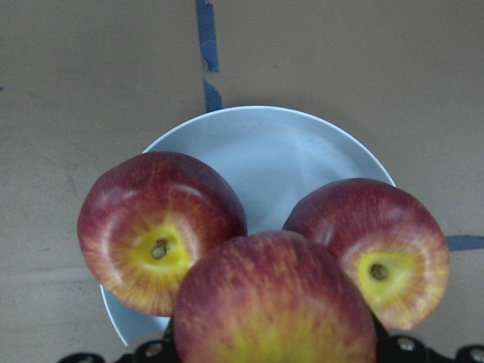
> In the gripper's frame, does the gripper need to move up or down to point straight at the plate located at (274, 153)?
up
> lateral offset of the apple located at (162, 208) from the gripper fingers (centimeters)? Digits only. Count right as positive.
-4.6
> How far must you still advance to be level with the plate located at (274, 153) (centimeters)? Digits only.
6.1
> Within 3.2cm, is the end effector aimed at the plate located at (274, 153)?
no
